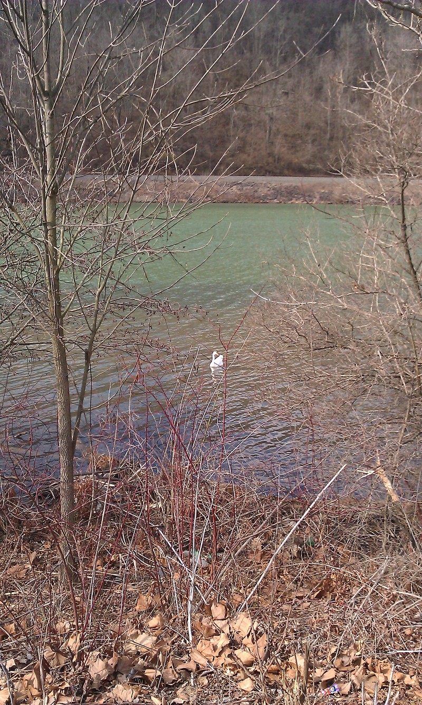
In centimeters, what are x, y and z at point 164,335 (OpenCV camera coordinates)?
(-89, -33, 1166)

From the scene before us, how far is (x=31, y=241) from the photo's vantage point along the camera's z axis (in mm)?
3211

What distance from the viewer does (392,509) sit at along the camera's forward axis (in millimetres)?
4863

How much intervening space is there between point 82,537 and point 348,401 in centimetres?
399

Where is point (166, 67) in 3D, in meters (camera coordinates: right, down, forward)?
(-0.41, -2.61, 5.57)

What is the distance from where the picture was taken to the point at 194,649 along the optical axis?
2.88 metres

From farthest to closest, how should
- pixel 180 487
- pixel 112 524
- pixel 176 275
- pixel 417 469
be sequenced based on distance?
pixel 176 275
pixel 417 469
pixel 112 524
pixel 180 487

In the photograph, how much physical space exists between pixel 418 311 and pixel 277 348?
264cm

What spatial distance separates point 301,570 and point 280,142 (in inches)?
2335

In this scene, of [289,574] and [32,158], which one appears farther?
[289,574]

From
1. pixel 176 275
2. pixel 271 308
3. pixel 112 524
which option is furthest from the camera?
pixel 176 275

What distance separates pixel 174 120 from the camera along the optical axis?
3166 mm

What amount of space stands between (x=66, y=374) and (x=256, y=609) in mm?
1666

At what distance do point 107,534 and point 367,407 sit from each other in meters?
4.07

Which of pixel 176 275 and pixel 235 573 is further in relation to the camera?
pixel 176 275

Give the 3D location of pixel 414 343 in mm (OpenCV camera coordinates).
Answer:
(2157, -98, 6434)

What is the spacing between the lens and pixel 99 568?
3744 mm

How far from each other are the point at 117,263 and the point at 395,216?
3.36 m

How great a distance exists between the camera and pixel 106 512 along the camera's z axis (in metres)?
3.38

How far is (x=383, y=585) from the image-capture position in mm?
3326

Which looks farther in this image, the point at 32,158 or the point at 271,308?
the point at 271,308

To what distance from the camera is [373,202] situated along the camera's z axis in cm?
750

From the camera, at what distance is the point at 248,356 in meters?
10.1
